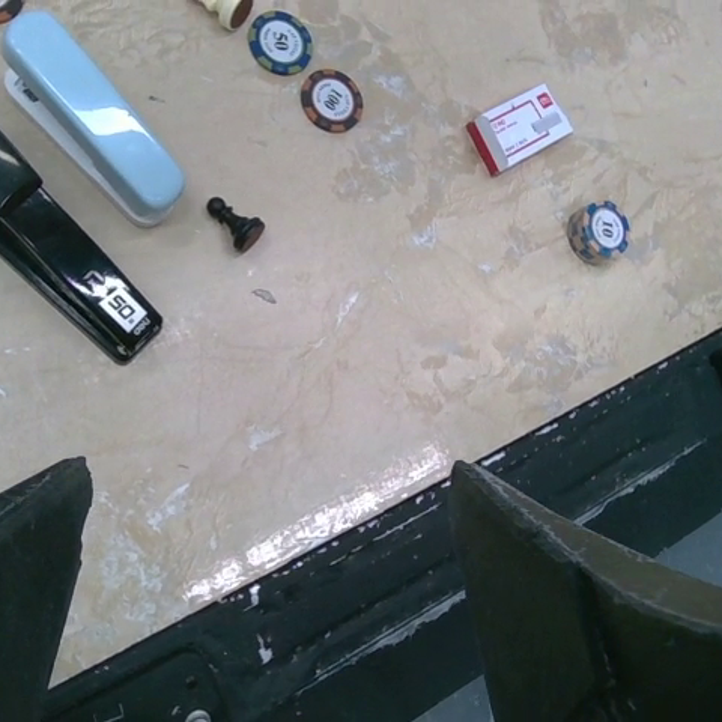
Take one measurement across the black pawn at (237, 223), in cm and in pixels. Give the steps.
Physical size ≈ 3.5 cm
Edge pixels: (212, 198), (255, 242)
Apparent size = sqrt((255 - 212)^2 + (242 - 198)^2) = 62 px
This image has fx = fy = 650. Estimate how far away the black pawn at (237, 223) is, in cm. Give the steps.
Depth = focal length * physical size / apparent size = 650 * 3.5 / 62 = 36.7 cm
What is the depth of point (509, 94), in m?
0.441
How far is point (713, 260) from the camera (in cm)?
49.0
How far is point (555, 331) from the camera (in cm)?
43.2
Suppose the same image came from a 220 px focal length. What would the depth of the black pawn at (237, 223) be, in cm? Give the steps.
Depth = focal length * physical size / apparent size = 220 * 3.5 / 62 = 12.4 cm
